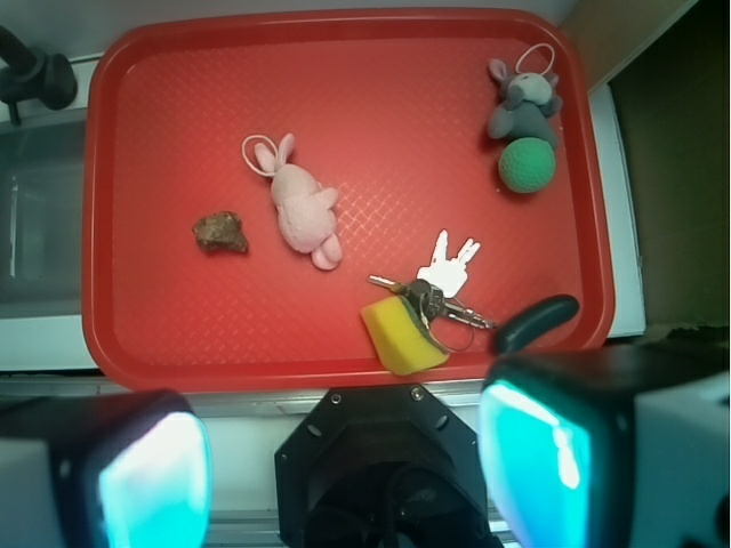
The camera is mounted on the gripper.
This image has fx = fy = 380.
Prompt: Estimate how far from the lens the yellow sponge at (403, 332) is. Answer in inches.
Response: 10.7 inches

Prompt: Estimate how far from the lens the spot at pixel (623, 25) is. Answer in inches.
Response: 9.9 inches

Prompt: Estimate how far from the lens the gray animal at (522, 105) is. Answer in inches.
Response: 11.2 inches

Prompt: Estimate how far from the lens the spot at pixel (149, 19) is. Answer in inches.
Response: 11.8 inches

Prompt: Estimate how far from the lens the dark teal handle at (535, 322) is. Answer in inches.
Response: 11.2 inches

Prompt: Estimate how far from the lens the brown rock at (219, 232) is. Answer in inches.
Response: 11.4 inches

